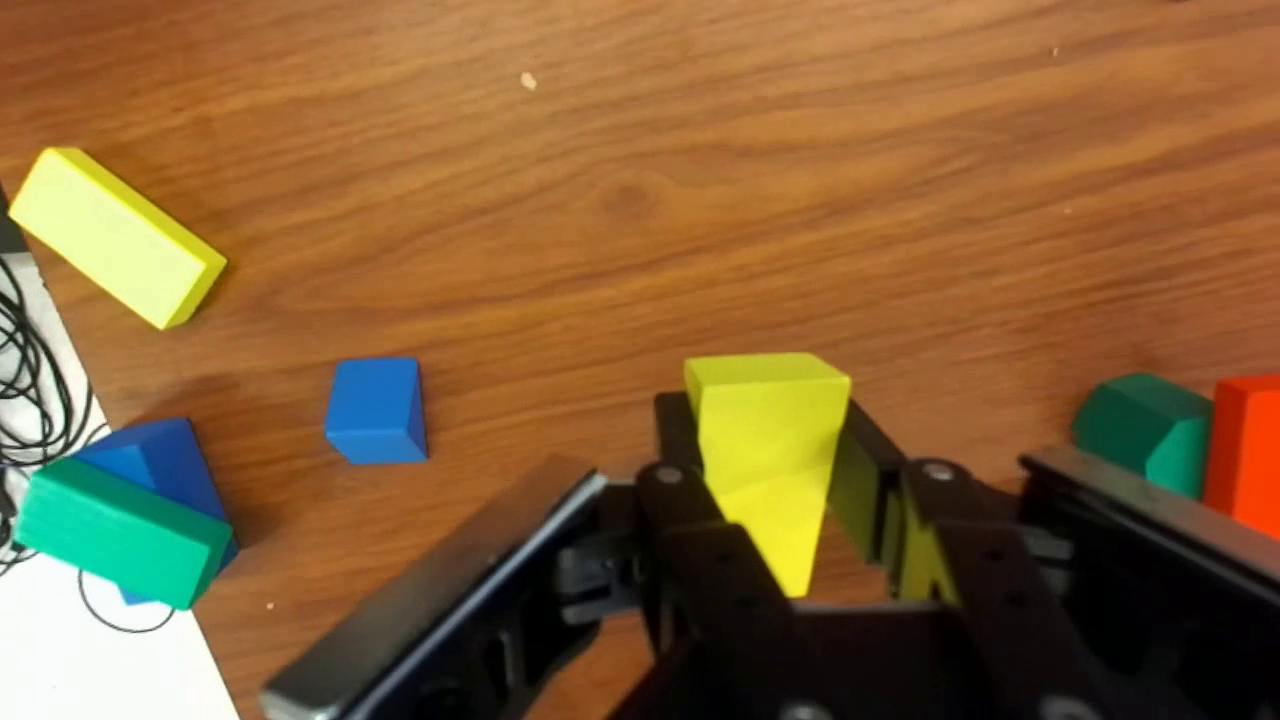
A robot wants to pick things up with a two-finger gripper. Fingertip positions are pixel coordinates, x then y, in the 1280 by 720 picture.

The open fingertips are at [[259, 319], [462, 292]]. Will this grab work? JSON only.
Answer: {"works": false, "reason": "misses"}

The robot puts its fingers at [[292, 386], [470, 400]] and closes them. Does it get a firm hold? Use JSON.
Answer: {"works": true}

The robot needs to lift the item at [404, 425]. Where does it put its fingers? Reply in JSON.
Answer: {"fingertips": [[313, 416], [454, 415]]}

